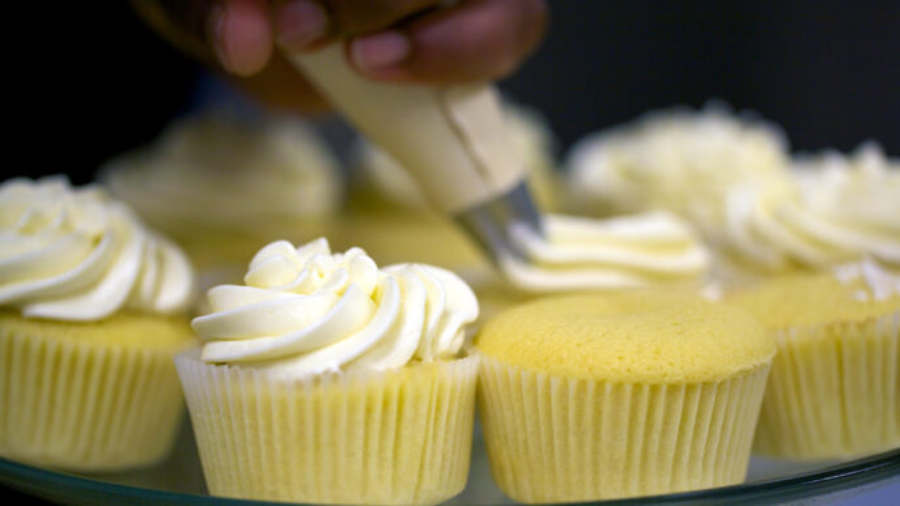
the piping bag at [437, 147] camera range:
0.327 m
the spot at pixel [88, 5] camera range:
0.488 m
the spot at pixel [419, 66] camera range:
0.312 m
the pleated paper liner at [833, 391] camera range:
0.302 m
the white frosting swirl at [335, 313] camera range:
0.264 m
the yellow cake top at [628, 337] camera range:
0.272 m
